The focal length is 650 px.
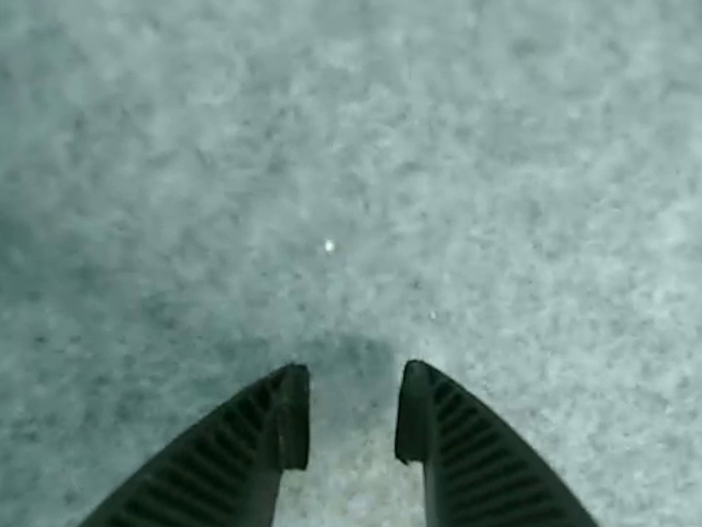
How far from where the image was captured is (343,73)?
12.0cm

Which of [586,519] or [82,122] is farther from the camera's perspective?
[82,122]

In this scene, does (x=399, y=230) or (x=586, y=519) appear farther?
(x=399, y=230)

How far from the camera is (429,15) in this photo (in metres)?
0.12

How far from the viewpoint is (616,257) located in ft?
0.41

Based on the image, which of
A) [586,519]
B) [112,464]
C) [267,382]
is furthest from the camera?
[112,464]

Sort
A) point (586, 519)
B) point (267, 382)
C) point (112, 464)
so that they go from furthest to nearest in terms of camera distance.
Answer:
point (112, 464) > point (267, 382) > point (586, 519)

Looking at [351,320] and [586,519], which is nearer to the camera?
[586,519]

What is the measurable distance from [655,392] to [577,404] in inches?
0.61

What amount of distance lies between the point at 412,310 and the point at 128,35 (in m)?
0.07

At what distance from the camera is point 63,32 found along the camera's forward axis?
0.12 metres

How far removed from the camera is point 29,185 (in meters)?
0.12

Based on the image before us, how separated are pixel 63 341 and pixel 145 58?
0.188ft

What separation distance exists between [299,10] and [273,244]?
4.3cm

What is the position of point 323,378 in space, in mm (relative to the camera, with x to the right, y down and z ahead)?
(-5, 23, 131)

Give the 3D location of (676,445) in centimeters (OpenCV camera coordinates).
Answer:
(6.6, 3.7, 13.0)

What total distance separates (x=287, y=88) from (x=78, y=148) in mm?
41

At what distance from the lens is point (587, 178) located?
12.3cm

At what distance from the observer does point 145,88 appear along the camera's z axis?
0.12 m

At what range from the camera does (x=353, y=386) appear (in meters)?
0.13

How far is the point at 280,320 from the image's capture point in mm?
129

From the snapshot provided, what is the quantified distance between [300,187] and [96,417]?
6.3cm

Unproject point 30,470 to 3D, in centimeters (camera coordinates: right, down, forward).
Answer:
(-6.6, 4.2, 13.5)
